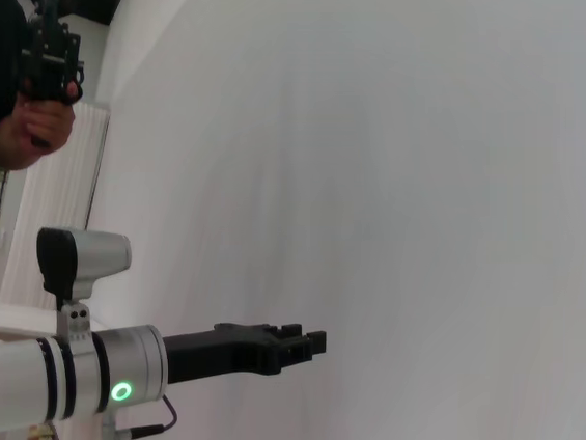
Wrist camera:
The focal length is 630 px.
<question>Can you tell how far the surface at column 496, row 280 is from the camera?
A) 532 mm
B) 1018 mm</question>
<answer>A</answer>
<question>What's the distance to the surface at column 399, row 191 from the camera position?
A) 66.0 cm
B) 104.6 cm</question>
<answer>A</answer>
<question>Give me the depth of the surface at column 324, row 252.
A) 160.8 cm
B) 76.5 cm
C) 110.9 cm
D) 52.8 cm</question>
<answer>B</answer>
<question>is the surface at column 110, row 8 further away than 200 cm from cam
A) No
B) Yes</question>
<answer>B</answer>
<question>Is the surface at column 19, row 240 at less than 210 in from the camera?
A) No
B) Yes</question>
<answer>B</answer>
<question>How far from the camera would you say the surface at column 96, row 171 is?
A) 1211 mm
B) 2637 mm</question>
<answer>B</answer>
